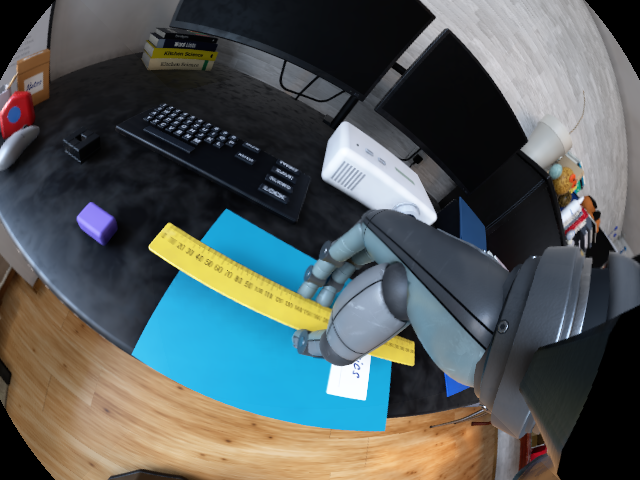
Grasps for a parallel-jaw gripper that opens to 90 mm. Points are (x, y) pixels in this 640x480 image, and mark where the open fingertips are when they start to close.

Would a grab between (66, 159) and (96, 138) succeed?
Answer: Yes

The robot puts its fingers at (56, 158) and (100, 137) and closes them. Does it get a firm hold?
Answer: Yes

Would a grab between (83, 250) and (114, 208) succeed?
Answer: Yes

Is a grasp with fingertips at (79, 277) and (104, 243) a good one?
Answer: No

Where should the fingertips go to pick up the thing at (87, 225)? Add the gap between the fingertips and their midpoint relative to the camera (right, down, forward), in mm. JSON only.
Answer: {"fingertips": [[85, 245], [110, 212]], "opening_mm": 52, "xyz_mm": [-245, -13, 147]}

